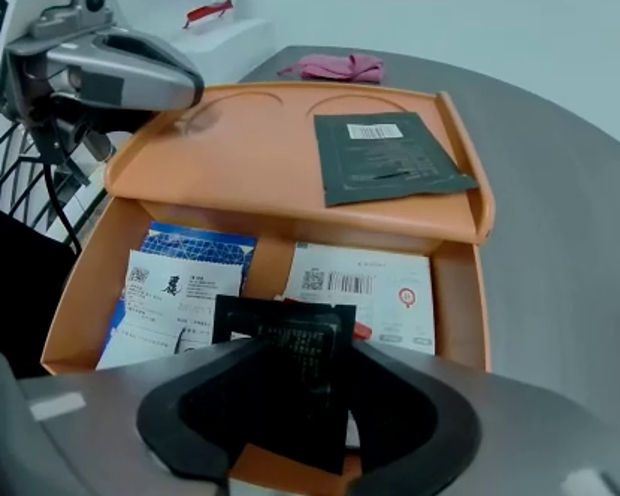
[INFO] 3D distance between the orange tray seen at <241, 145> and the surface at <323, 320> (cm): 11.9
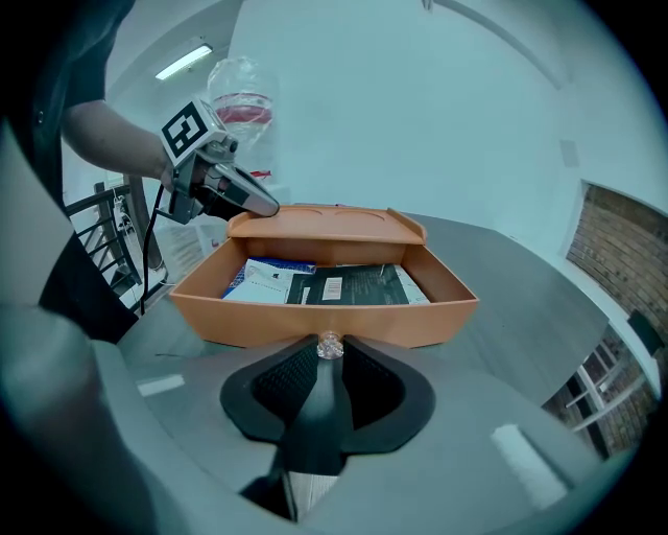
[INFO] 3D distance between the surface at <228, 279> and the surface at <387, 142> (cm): 76.6
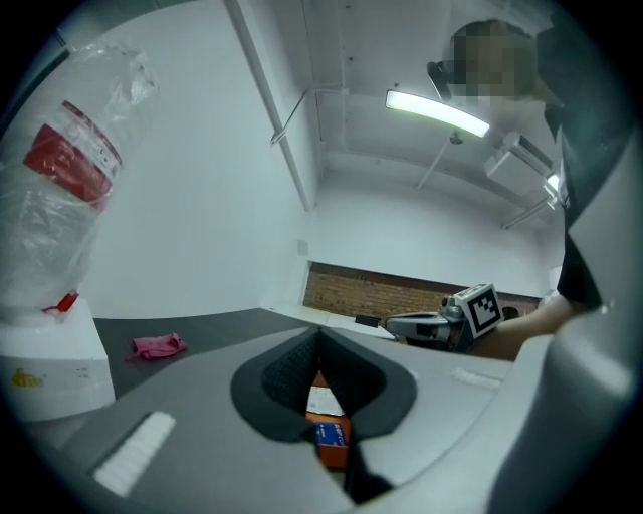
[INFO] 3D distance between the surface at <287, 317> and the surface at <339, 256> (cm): 112.2
